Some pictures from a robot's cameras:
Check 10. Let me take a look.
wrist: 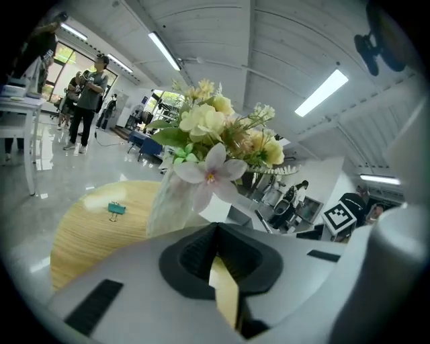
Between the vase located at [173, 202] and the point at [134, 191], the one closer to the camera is the vase located at [173, 202].
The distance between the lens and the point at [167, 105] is 289 centimetres.
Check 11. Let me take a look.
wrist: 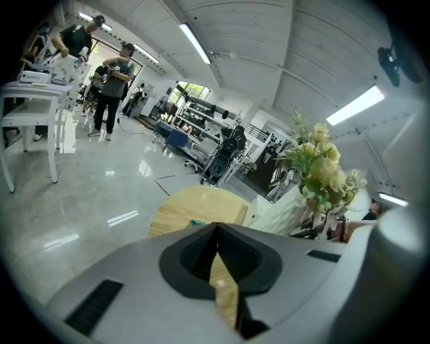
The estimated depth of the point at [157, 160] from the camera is 189 centimetres.
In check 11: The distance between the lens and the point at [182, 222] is 21 centimetres.
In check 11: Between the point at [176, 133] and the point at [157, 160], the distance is 83 centimetres.
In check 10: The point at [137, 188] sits 31 centimetres from the camera.
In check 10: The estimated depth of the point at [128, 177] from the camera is 140 centimetres.
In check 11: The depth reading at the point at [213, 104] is 261 centimetres.
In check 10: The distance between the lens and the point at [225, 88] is 239 centimetres.
